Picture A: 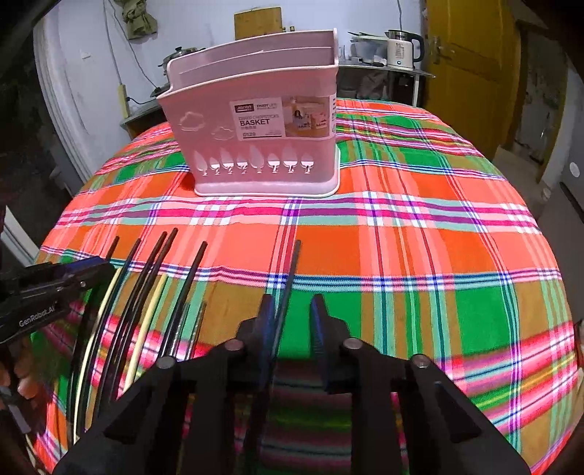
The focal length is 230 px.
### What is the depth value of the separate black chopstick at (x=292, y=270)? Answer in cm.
14.3

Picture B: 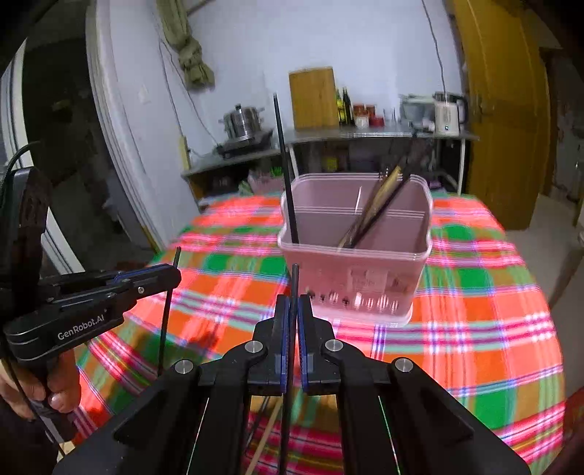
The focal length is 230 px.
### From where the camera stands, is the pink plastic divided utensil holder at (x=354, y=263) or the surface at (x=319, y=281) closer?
pink plastic divided utensil holder at (x=354, y=263)

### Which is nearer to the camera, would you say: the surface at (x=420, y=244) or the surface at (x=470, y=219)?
surface at (x=420, y=244)

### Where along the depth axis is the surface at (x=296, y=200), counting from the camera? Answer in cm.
25.3

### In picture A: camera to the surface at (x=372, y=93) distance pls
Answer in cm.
115.7

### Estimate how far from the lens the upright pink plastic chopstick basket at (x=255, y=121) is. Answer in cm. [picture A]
14.4

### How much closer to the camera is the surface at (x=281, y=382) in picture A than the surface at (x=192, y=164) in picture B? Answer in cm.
127.4

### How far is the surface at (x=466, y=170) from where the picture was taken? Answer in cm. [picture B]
104.4

